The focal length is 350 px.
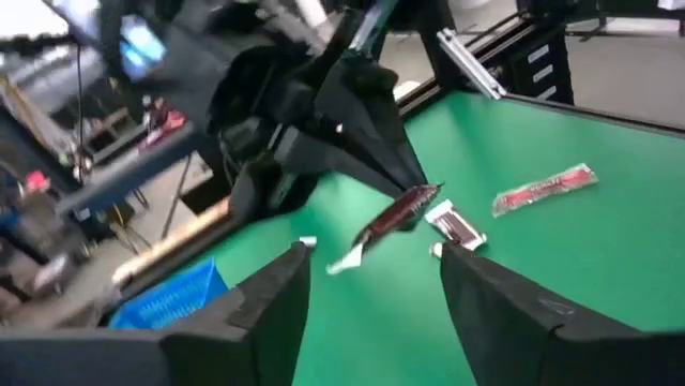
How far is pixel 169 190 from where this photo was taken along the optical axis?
4271 millimetres

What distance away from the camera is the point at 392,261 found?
36.2 centimetres

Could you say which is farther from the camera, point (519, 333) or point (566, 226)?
point (566, 226)

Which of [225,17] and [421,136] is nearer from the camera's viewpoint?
[225,17]

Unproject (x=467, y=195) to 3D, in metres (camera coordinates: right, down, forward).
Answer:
(0.135, -0.001, 0.384)

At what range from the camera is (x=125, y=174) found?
82.5 centimetres

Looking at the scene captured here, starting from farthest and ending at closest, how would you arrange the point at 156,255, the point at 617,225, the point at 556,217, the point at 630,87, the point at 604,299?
the point at 630,87 > the point at 156,255 > the point at 556,217 > the point at 617,225 > the point at 604,299

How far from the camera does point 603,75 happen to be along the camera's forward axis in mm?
1940

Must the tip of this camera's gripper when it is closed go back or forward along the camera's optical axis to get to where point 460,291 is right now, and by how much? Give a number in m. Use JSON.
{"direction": "back", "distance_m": 0.019}

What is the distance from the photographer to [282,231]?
51.9 cm

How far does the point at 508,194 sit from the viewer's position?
35.1cm

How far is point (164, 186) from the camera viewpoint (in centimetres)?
451.1

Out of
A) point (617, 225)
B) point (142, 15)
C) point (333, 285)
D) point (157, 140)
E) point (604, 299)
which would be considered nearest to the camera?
point (142, 15)

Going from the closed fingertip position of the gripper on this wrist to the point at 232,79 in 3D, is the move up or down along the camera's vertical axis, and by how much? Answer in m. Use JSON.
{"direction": "up", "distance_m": 0.076}

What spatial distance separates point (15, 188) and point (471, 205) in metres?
4.84

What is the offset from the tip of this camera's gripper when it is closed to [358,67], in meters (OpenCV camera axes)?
(-0.004, -0.085, 0.067)

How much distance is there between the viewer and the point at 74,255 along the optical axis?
3.68 m

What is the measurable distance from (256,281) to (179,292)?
0.43 meters

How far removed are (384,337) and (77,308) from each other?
11.774ft

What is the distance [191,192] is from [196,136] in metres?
0.64

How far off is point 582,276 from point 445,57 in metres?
0.45

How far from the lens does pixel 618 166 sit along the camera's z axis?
317 millimetres

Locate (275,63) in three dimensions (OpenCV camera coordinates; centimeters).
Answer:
(-3.7, -6.9, 18.0)

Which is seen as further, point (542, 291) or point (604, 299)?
point (604, 299)

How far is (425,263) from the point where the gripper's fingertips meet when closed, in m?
0.24

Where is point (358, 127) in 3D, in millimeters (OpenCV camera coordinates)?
(6, -35, 176)

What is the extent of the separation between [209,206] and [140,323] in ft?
3.34
